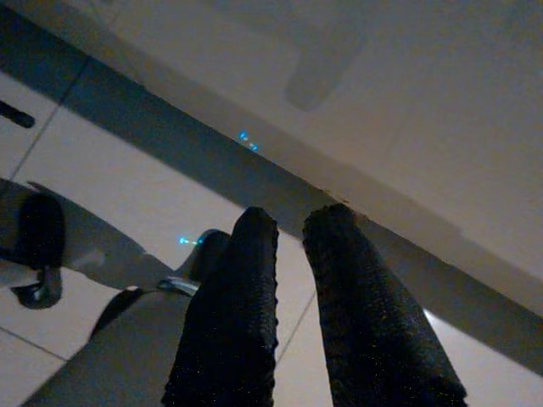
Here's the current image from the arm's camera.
> distance from the surface at (x=62, y=96) to the surface at (x=100, y=173)?
about 15.4 centimeters
> At what distance from the camera does the surface at (x=100, y=173) appear?
about 60.4 centimeters
> Identify whichever of the surface at (x=146, y=70) and the surface at (x=3, y=86) lies farther from the camera.
the surface at (x=3, y=86)
> Give me the depth of the surface at (x=125, y=222).
about 60.3 centimeters
> Taking 100 centimeters as the threshold, is the surface at (x=62, y=96) beyond it from the camera? Write 1 for yes and 0 for no.
0
> The surface at (x=11, y=80) is less than 30 centimeters from camera, true? Write 1 for yes and 0 for no.
0
> What's the z-distance of the surface at (x=86, y=300) from the camera?
about 60.1 centimeters
